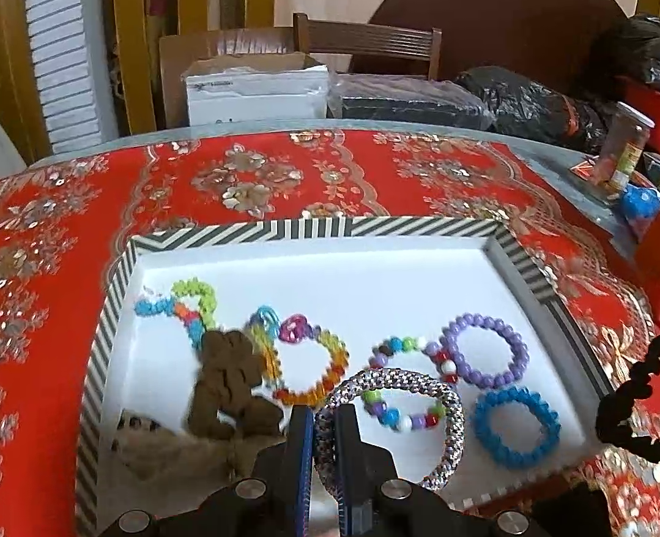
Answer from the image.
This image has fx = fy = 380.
is the point at [616, 463] more distant from the lens than the point at [224, 113]
Options: No | Yes
Answer:
No
Which is nearer to the camera, would you say: the point at [77, 463] or the point at [632, 193]?
Options: the point at [77, 463] | the point at [632, 193]
Answer:
the point at [77, 463]
Tell me the distance between the camera and the point at [85, 172].
Options: 43.9 cm | 20.3 cm | 94.8 cm
Answer:
43.9 cm
